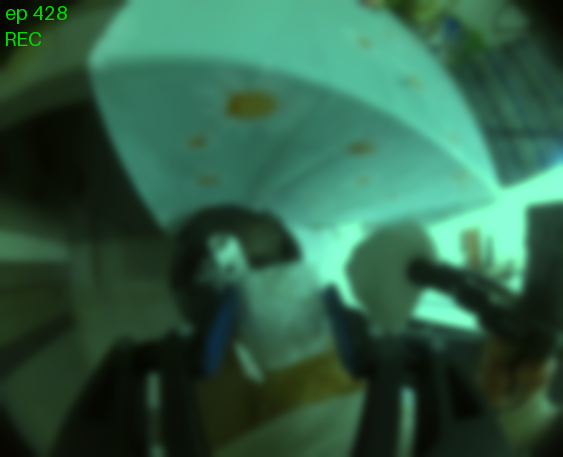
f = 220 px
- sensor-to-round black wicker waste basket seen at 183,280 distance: 35.1 cm.
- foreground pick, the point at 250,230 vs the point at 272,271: The point at 272,271.
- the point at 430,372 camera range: 4.9 cm.
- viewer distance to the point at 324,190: 29.2 cm.
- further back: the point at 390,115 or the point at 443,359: The point at 390,115.
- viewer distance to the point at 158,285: 76.1 cm.
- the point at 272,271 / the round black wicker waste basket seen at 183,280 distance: 30.1 cm.
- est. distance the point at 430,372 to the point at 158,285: 91.3 cm.
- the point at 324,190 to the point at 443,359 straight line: 26.3 cm.
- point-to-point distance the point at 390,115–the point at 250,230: 39.1 cm.
